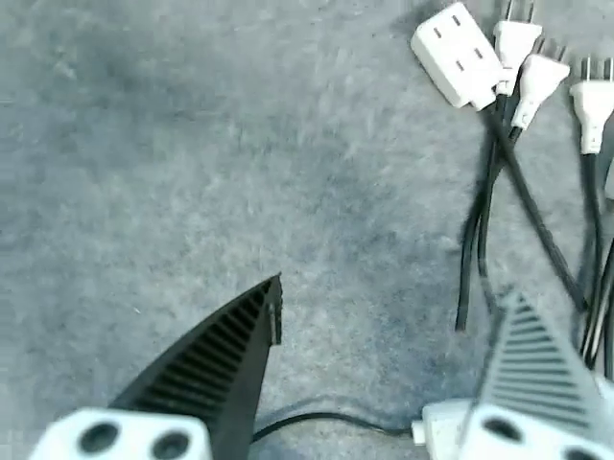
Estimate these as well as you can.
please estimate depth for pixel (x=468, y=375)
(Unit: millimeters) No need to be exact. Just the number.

243

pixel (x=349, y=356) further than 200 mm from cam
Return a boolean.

true

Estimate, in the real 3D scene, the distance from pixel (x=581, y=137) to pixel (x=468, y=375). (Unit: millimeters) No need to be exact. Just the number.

146

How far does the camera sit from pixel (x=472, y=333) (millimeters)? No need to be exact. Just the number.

245

